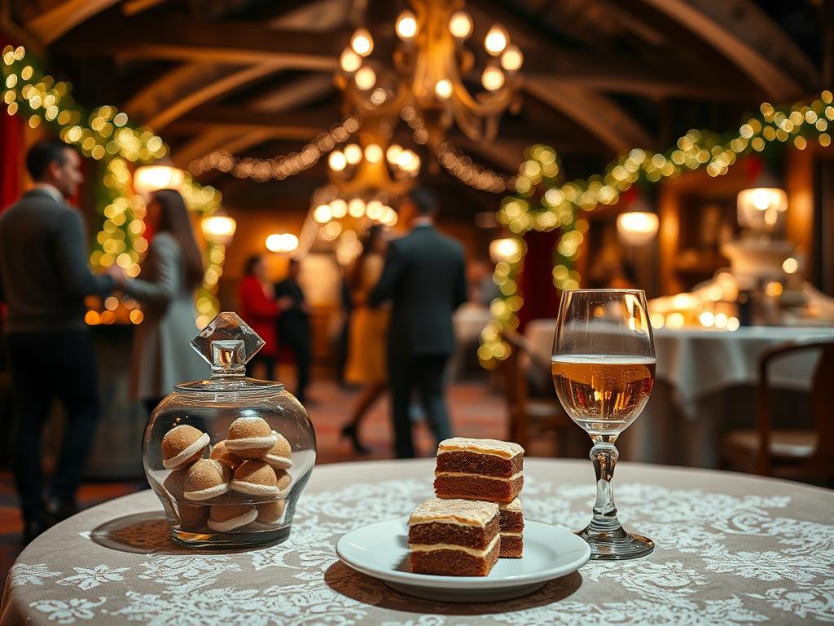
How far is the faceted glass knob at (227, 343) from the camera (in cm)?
89.7
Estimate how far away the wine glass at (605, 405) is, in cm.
85.8
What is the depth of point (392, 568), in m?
0.720
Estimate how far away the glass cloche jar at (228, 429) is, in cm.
81.9
